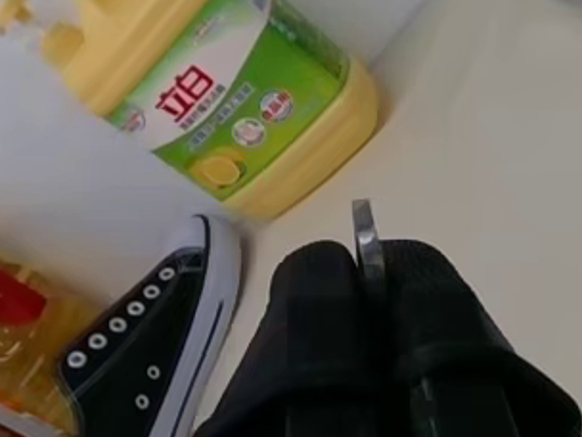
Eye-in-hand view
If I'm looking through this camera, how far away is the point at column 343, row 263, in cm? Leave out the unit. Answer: 8.7
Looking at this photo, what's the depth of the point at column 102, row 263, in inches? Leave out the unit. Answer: 23.9
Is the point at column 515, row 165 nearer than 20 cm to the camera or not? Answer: no
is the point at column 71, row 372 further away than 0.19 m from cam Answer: yes
